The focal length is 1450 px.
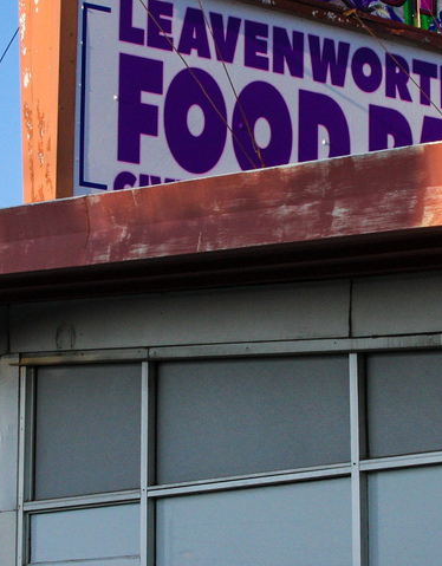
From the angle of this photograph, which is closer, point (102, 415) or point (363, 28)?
point (102, 415)

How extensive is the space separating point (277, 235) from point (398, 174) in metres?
0.64

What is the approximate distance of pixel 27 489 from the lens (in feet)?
27.0

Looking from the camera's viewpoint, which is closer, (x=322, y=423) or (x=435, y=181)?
(x=435, y=181)

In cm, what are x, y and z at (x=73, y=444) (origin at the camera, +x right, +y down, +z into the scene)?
(-82, 90, 808)

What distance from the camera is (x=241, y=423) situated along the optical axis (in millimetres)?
7226

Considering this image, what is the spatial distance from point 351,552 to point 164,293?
5.89 ft

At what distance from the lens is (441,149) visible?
5.69m

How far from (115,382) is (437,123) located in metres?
3.68

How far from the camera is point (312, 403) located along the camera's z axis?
22.7 feet

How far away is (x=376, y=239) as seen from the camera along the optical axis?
5978 millimetres

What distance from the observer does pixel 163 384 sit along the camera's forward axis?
301 inches

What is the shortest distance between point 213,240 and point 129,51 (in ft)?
9.61

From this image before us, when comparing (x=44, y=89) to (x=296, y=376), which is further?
(x=44, y=89)

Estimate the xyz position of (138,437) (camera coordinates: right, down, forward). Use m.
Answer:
(-0.44, 0.82, 7.71)

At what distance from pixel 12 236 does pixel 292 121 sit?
2993 millimetres

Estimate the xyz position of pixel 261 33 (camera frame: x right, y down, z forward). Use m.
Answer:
(0.27, -1.63, 9.62)

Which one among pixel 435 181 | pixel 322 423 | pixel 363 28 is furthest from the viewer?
pixel 363 28

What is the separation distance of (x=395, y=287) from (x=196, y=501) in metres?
1.58

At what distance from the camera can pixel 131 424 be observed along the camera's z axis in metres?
7.76

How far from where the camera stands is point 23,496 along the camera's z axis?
27.0 ft

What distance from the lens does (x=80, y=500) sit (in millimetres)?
7927

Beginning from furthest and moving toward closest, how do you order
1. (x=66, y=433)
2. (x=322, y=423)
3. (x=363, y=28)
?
(x=363, y=28)
(x=66, y=433)
(x=322, y=423)
